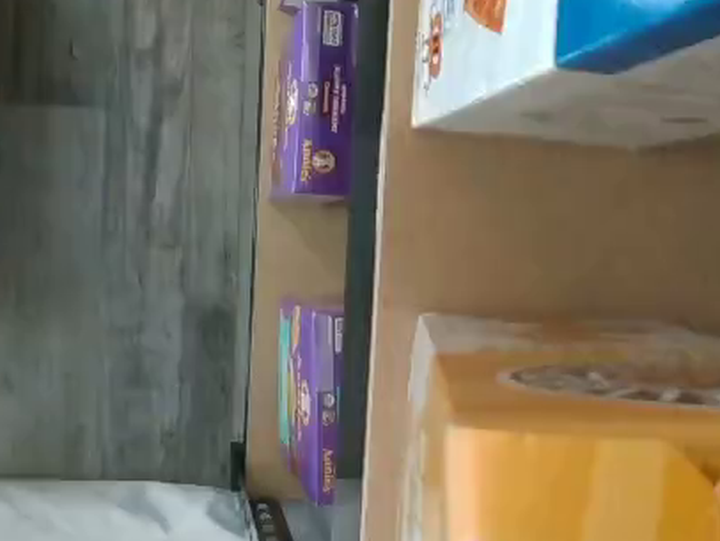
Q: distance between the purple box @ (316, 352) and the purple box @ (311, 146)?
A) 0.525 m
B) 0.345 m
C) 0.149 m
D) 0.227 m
C) 0.149 m

